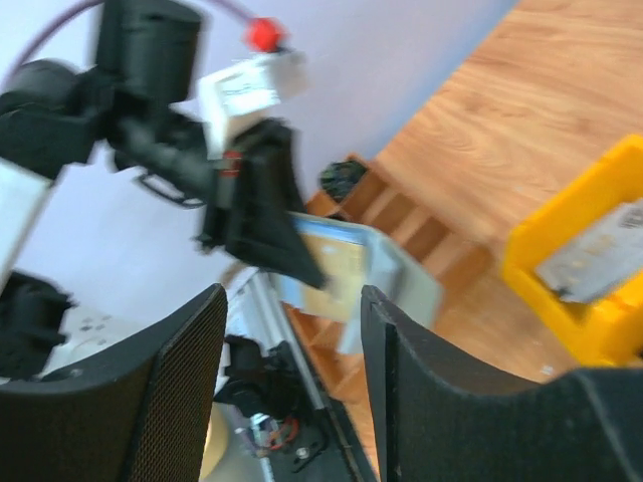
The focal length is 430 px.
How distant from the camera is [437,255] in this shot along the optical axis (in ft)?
1.932

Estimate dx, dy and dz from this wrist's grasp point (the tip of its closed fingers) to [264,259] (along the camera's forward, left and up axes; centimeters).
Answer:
(19.4, 3.6, 0.4)

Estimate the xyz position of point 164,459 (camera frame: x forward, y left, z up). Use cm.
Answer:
(8.3, 3.0, -4.2)

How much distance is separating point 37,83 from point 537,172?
535mm

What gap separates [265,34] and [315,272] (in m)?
0.171

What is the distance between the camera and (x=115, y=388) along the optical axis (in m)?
0.063

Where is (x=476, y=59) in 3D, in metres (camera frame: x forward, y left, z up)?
(0.734, -0.263, 0.308)

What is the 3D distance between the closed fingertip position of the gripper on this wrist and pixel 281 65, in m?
0.164

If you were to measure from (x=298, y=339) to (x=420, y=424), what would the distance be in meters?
0.648

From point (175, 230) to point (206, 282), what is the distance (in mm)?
135

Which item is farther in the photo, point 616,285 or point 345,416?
point 345,416

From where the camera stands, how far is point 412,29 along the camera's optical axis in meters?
0.727

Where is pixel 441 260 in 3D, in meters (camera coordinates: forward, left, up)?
(0.582, -0.160, -0.026)

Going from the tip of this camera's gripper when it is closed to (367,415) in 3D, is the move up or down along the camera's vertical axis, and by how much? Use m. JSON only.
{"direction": "down", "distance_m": 0.201}

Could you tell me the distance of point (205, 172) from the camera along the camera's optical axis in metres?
0.308

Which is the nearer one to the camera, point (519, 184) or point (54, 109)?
point (54, 109)

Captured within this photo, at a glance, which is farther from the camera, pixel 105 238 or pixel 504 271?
pixel 105 238

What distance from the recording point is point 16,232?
13.53 inches

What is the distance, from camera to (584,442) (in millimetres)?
34

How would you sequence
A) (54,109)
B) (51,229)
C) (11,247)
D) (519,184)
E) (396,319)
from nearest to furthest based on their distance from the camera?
1. (396,319)
2. (54,109)
3. (11,247)
4. (519,184)
5. (51,229)

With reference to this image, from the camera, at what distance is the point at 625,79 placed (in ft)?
1.726

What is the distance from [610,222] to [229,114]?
1.287 feet

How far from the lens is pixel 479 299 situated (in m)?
0.520

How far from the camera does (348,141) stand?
798 mm

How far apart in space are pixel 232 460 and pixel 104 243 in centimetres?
42.3

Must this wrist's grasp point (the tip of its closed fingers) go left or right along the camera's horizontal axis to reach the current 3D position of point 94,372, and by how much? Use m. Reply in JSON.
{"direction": "left", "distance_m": 0.030}

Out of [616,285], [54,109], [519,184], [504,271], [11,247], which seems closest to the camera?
[54,109]
